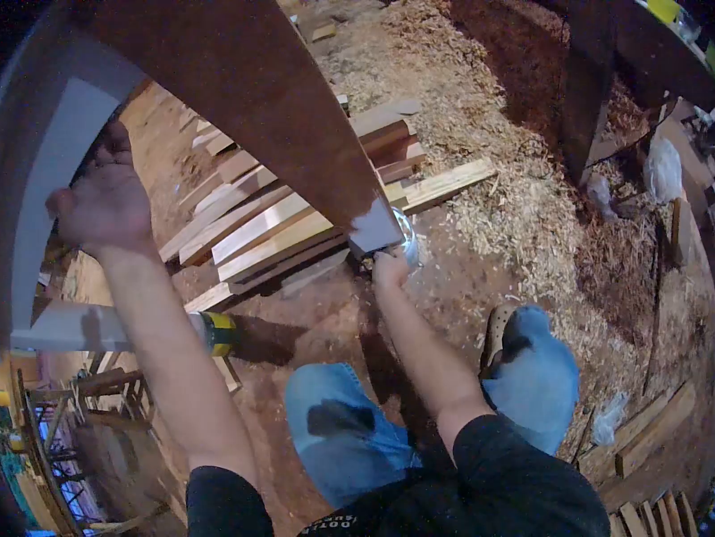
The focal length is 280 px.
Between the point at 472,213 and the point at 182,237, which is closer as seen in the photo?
the point at 472,213

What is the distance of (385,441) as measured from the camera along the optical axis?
43.1 cm

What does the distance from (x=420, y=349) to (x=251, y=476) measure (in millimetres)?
311

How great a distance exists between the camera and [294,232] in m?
0.804

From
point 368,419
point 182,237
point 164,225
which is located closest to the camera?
point 368,419

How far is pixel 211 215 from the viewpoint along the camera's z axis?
2.803 ft

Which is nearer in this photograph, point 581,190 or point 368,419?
point 368,419

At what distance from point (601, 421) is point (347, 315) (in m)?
0.974

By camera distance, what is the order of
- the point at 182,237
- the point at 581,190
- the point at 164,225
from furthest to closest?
the point at 164,225
the point at 182,237
the point at 581,190

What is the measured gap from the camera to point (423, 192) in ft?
2.643

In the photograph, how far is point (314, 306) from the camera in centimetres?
90.6

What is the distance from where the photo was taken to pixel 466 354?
0.733m

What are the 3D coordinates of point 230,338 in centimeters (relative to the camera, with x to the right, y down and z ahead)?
(-52.1, 27.7, 101.4)

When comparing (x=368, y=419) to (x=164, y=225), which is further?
(x=164, y=225)

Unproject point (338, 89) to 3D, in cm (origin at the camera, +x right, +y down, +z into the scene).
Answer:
(-9.7, -84.2, 109.2)

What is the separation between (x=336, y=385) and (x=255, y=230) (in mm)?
570

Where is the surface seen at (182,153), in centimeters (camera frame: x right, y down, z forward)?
(-109.1, -72.5, 135.2)

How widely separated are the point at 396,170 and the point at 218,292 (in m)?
0.759

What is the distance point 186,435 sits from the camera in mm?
208

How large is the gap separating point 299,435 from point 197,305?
758 mm

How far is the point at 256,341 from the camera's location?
96.1cm

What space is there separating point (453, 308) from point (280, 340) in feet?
1.943

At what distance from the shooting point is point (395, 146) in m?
0.780
